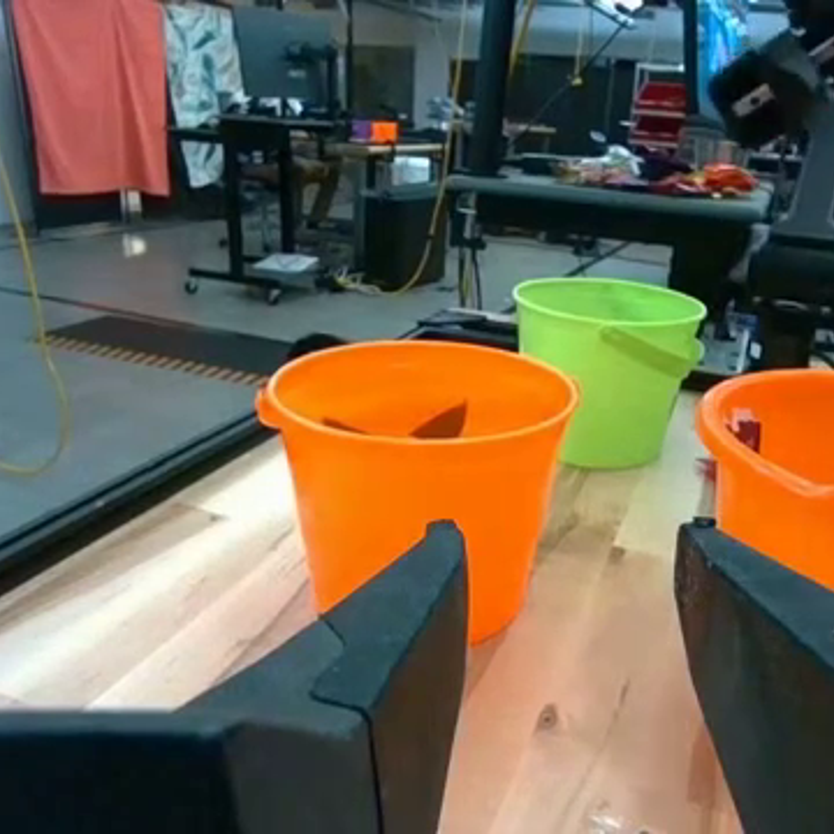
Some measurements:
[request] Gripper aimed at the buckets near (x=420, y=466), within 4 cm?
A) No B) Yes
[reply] A
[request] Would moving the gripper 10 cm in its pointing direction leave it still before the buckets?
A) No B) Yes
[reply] B
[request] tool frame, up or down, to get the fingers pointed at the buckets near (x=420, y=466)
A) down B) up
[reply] A
